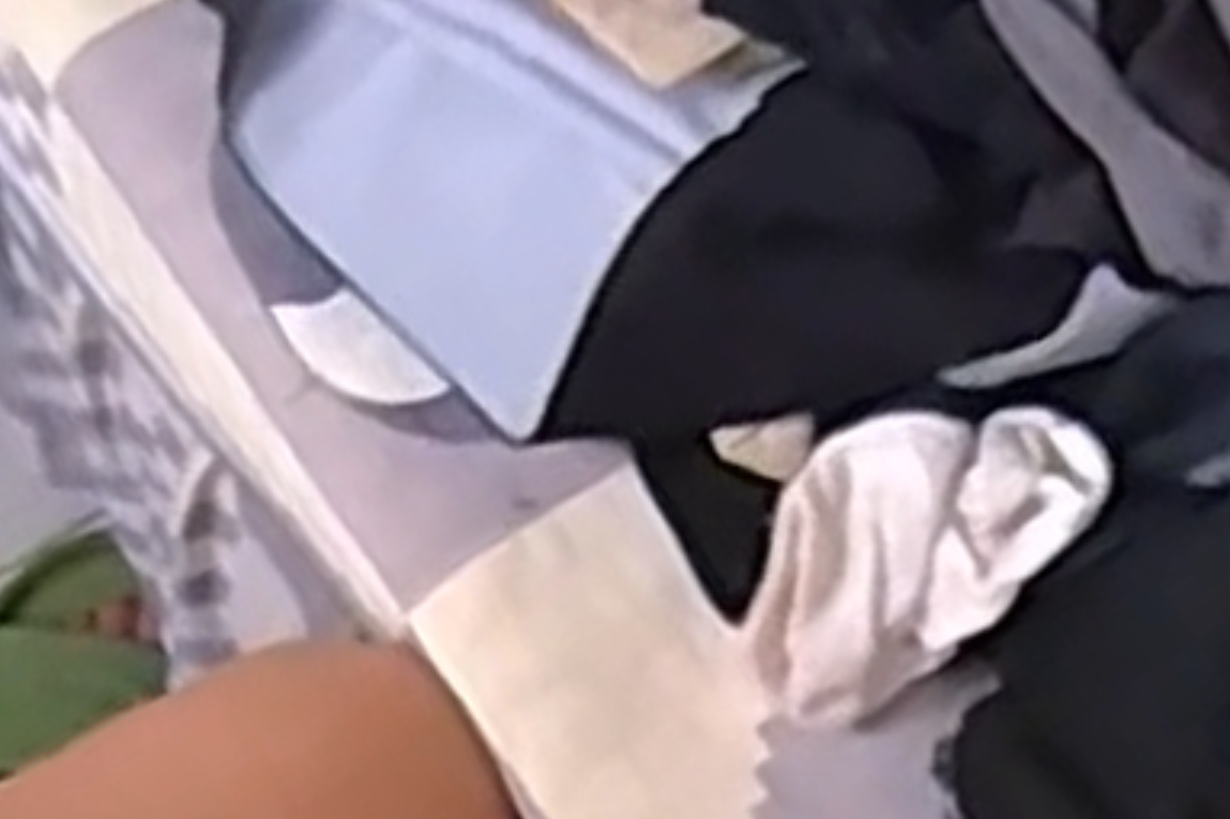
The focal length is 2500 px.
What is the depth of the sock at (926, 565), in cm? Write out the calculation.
Endpoints: (1062, 415), (776, 715)
Real span ≈ 10.1 cm
Span in pixels = sqrt((1062 - 776)^2 + (715 - 415)^2) = 414 px
Depth = focal length * real span / span in pixels = 2500 * 10.1 / 414 = 61.0 cm
